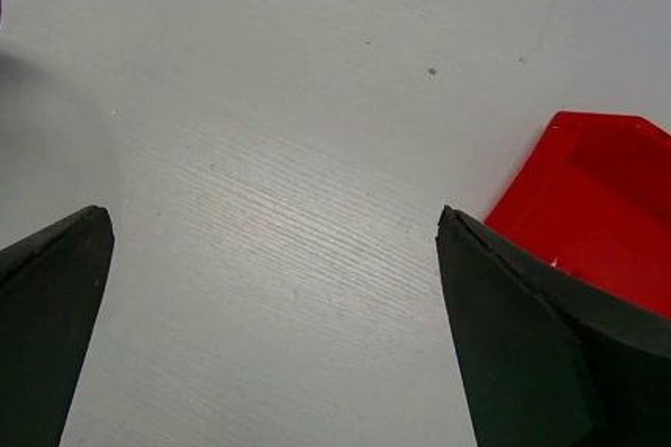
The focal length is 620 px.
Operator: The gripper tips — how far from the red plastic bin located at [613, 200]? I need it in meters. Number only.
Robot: 0.387
